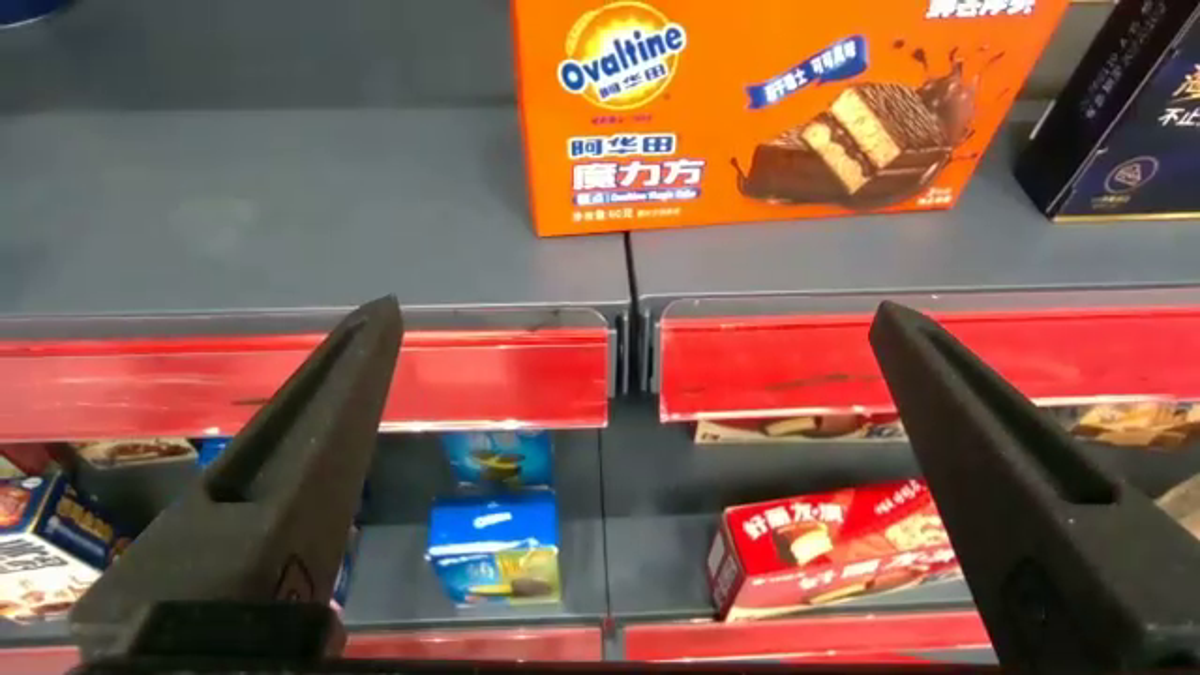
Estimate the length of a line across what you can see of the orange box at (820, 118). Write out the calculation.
Real size ≈ 19.1 cm
Opposite edges: (520, 118), (1004, 118)
Apparent size = 1004 - 520 = 484 px
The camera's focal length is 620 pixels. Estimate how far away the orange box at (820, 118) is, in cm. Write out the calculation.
Depth = focal length × real size / apparent size = 620 × 19.1 / 484 = 24.5 cm
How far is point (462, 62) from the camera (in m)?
0.349
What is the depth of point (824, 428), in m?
0.637
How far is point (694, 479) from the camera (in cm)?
63.1
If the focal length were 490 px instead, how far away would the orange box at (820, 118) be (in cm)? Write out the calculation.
Depth = focal length × real size / apparent size = 490 × 19.1 / 484 = 19.3 cm
